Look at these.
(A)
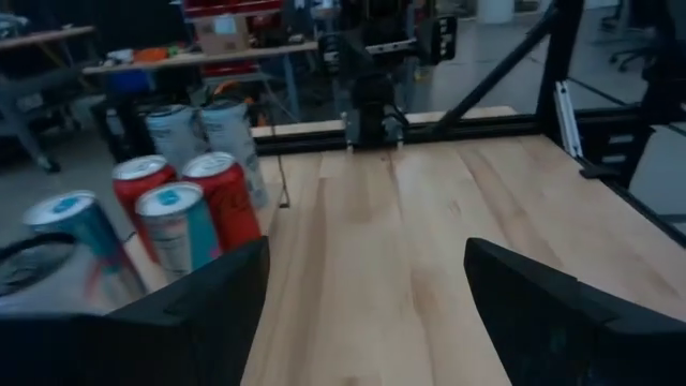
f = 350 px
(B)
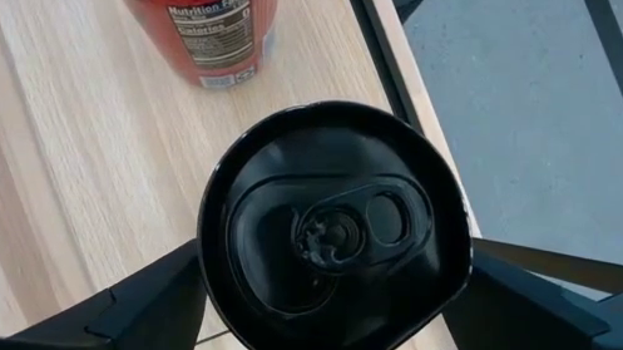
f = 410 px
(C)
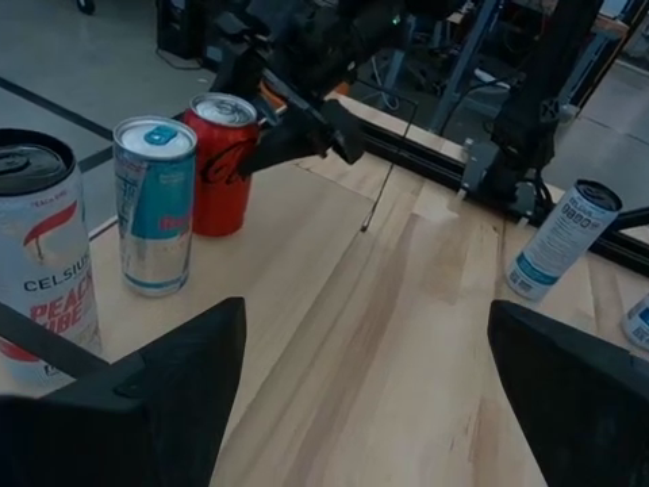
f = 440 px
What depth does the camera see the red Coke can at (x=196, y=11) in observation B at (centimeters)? Approximately 13.4 cm.
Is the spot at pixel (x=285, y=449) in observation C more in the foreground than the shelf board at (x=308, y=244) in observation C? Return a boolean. True
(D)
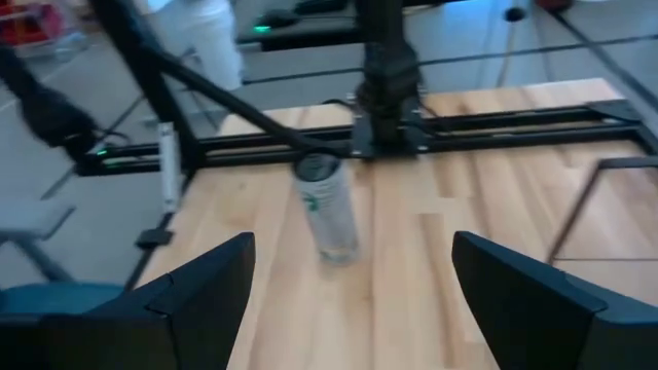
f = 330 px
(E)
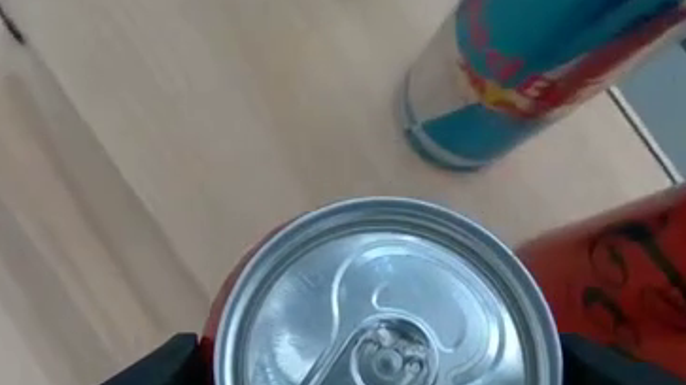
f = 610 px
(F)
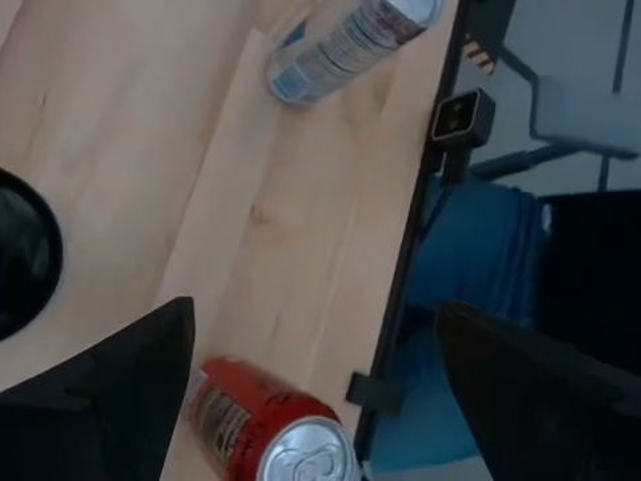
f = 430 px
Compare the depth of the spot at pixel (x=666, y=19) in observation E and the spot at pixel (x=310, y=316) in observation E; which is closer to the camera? Pretty sure it's the spot at pixel (x=310, y=316) in observation E.
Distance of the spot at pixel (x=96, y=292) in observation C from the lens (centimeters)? It's 35.2 cm away.
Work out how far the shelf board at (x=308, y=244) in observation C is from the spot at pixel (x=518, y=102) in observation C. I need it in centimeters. The distance is about 38.8 cm.
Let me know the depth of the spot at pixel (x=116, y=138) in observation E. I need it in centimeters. Maybe 23.3 cm.
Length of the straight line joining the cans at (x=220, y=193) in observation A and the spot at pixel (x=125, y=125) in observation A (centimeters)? Around 307.8 cm.
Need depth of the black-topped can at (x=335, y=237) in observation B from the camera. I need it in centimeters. Roughly 8.2 cm from the viewpoint.
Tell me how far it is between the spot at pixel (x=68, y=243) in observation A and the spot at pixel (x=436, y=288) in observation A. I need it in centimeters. About 35.1 cm.
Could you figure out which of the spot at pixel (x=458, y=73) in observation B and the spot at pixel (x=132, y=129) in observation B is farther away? I think the spot at pixel (x=458, y=73) in observation B.
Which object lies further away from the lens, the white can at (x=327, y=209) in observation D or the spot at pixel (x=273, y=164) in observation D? The spot at pixel (x=273, y=164) in observation D is deeper.
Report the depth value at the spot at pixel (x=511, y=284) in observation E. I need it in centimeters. I'd estimate 10.2 cm.
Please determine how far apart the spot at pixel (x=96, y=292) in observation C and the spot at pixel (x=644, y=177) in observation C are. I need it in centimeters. Roughly 385.5 cm in a straight line.
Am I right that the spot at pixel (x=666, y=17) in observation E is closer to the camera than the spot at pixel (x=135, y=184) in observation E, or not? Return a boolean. True
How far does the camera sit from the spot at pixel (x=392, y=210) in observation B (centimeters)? Somewhere near 8.5 cm.
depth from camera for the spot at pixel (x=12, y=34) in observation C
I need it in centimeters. 256.3 cm from the camera.
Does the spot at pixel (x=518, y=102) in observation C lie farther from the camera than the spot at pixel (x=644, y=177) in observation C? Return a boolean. False
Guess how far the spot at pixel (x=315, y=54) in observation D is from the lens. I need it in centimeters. I'd say 293.5 cm.
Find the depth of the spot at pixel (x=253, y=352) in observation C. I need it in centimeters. The spot at pixel (x=253, y=352) in observation C sits about 34.7 cm away.
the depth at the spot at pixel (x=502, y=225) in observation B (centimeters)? Roughly 119.1 cm.
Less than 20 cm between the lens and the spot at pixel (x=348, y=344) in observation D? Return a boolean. False
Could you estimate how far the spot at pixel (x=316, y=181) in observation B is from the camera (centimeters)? Close to 8.6 cm.
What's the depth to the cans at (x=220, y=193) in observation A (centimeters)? 35.4 cm.
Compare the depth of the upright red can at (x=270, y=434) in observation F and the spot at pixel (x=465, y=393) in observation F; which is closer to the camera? It's the spot at pixel (x=465, y=393) in observation F.
